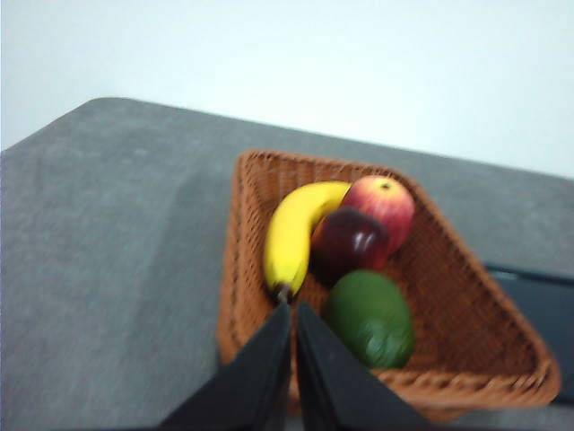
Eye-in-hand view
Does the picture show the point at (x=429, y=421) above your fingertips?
no
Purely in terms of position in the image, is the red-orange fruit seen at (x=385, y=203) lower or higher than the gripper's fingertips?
higher
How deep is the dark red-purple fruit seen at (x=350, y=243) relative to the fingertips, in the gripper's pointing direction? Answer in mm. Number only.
178
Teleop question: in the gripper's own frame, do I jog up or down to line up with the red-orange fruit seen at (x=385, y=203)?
down
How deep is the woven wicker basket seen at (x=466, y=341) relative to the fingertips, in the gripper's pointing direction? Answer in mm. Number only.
129
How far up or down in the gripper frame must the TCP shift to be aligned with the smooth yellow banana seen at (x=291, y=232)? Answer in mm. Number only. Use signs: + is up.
-55
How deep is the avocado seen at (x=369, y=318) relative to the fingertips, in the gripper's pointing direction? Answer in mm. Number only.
101
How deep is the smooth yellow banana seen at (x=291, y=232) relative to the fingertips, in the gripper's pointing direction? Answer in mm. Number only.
195
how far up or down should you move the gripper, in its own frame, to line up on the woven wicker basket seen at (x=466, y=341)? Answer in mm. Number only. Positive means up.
-109
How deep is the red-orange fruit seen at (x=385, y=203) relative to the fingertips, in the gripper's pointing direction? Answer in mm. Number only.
229
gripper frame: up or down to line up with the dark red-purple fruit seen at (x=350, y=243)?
down
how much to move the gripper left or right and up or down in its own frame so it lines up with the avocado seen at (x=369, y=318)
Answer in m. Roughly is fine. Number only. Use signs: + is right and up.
0.04, -0.07
